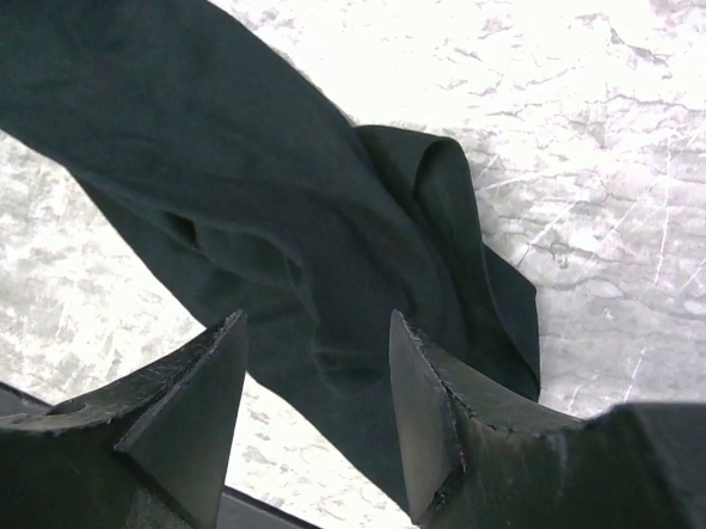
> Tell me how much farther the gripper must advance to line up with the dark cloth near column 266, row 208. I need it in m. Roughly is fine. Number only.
0.09
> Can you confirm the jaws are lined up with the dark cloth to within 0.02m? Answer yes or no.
No.
